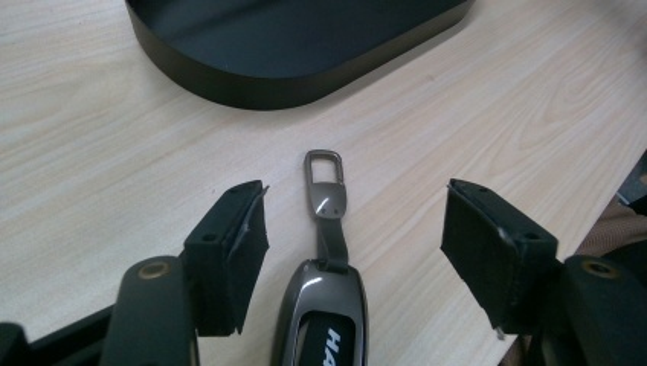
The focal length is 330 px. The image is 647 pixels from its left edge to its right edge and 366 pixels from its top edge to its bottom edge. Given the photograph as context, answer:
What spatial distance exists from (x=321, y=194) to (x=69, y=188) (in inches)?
4.73

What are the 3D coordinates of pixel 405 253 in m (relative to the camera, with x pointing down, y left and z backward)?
(0.039, -0.045, -0.183)

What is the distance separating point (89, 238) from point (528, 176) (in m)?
0.262

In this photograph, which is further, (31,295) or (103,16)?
(103,16)

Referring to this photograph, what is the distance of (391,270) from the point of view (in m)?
0.177

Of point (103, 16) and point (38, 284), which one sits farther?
point (103, 16)

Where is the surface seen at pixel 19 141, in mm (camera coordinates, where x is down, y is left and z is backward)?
(-20, 146, -157)

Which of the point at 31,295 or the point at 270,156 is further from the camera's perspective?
the point at 270,156

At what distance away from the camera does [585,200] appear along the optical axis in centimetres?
23.3

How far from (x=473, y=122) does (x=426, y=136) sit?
44mm

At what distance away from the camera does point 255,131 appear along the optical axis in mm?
190

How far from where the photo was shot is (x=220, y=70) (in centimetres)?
16.5

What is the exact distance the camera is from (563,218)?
0.221 metres

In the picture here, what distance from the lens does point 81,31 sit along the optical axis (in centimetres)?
18.8

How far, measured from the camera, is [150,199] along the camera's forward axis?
0.530 ft

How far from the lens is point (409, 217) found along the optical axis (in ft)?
0.631

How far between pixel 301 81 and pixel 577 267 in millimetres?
151
